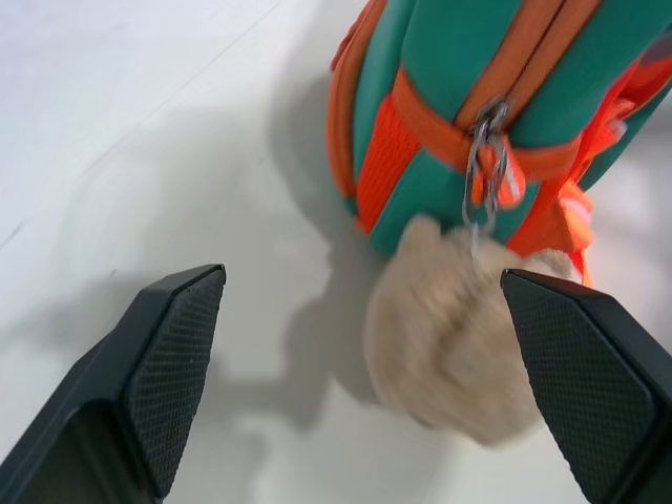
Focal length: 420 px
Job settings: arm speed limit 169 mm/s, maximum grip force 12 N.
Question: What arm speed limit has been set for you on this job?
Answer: 169 mm/s

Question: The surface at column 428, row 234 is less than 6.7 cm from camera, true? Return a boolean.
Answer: False

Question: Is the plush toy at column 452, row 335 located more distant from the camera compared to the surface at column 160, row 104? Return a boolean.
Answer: False

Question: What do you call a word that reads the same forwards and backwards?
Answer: A word that reads the same in both directions is called a palindrome.

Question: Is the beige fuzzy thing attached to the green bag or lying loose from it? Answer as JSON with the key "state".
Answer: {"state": "attached"}

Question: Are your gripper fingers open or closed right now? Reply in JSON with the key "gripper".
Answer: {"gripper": "open"}

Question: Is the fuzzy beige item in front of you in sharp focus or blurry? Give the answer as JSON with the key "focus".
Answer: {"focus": "blurry"}

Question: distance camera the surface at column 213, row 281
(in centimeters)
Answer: 10 cm

